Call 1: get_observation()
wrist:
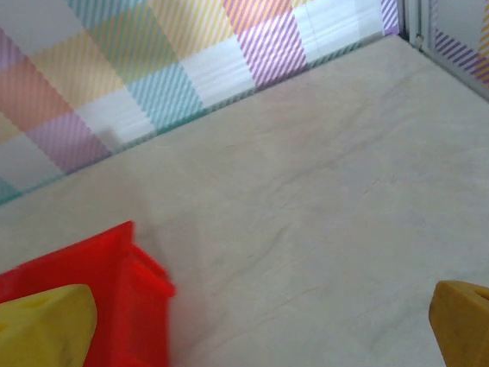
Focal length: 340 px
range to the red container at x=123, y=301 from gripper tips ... 18 centimeters.
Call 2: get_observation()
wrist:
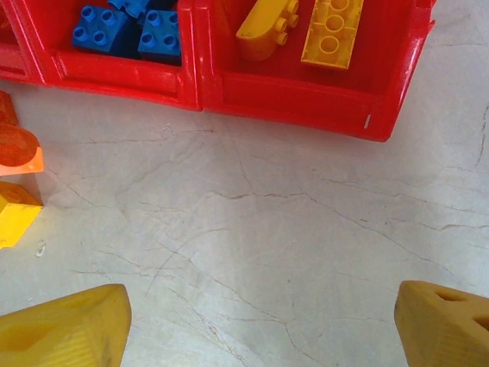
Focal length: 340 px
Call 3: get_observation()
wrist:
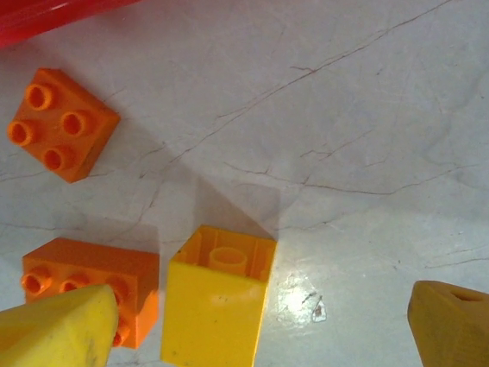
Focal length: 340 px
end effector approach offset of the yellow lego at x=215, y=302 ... 1 centimeter.
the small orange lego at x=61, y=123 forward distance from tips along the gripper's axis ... 5 centimeters.
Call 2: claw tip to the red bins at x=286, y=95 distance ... 14 centimeters.
